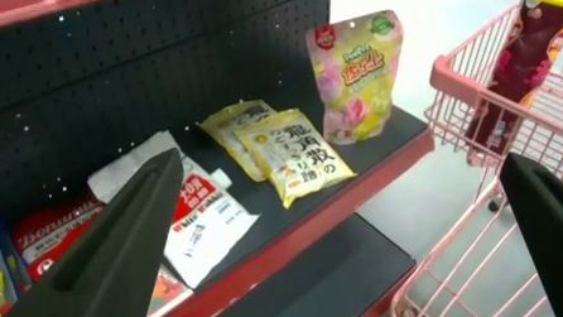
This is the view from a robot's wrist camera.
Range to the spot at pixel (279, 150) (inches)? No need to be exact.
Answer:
27 inches
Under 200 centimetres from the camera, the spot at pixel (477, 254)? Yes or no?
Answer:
Yes
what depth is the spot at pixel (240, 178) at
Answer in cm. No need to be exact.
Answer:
67 centimetres
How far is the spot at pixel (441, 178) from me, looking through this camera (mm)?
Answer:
1308 millimetres
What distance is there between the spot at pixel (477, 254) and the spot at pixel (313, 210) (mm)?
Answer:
690 millimetres
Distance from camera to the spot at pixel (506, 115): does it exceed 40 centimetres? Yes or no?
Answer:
Yes
